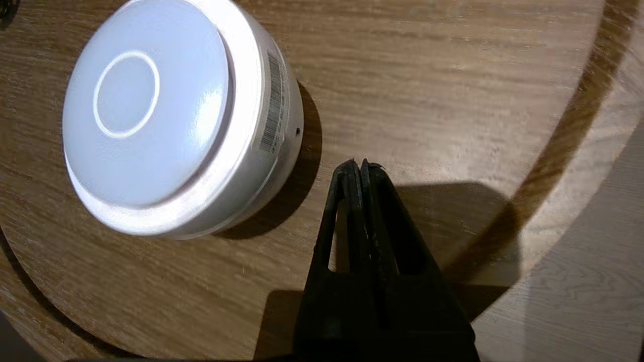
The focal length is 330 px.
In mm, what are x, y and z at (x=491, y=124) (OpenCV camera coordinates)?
(59, -21, 113)

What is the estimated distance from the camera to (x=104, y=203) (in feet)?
0.31

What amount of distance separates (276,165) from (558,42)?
0.337ft

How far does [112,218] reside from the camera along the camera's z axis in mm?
94

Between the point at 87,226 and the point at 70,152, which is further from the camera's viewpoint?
the point at 87,226

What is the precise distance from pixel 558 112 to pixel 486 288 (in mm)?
63

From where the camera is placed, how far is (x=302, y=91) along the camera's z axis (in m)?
0.14

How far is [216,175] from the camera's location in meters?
0.09

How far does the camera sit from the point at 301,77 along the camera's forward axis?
0.14 meters

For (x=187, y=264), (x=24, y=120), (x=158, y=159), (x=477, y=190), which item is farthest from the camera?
(x=24, y=120)

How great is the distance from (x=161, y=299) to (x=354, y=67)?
13.9 centimetres

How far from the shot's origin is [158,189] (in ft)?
0.28

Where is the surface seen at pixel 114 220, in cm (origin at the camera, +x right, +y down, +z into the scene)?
(-6.0, 1.1, 9.4)

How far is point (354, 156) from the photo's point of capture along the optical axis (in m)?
0.13

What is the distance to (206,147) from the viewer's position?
0.271 ft

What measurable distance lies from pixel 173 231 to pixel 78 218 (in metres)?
0.13

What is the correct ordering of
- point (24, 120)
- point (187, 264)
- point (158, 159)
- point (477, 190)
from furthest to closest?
point (24, 120) > point (187, 264) > point (477, 190) > point (158, 159)

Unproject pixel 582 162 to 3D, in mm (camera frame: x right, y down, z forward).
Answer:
(81, -7, 100)

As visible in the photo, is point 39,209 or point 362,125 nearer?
point 362,125

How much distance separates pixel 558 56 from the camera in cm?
10.7

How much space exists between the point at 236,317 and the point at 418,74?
0.13 m

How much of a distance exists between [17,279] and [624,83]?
0.984 feet
